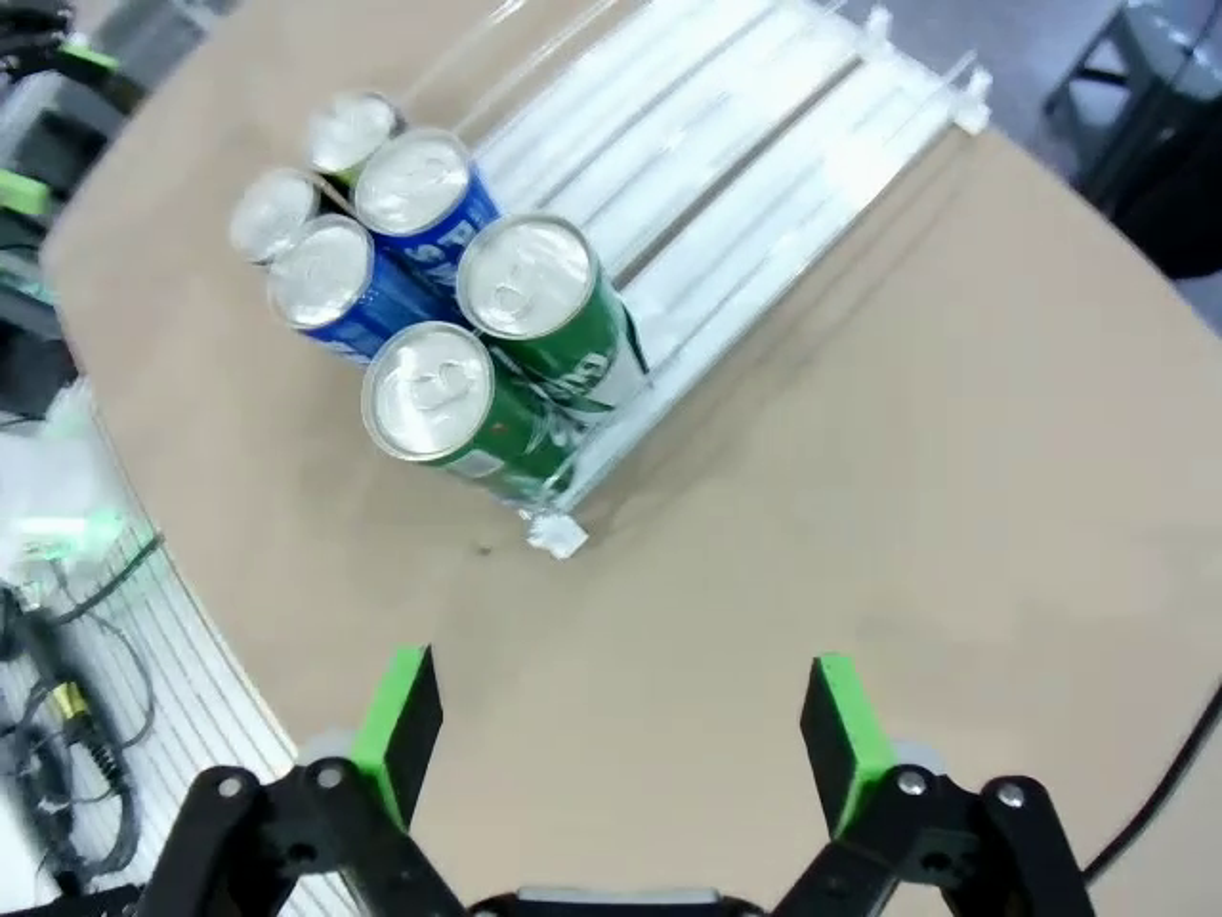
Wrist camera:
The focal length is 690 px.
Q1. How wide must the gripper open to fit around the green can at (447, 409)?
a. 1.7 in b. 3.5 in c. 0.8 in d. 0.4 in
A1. a

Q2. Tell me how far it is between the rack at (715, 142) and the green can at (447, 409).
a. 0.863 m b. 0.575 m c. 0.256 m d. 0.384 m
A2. c

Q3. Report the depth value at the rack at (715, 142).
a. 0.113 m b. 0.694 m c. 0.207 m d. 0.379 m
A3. d

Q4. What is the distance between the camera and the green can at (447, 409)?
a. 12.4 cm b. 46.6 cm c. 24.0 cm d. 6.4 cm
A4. c

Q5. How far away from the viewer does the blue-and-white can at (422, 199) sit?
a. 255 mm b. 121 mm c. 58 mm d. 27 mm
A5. a

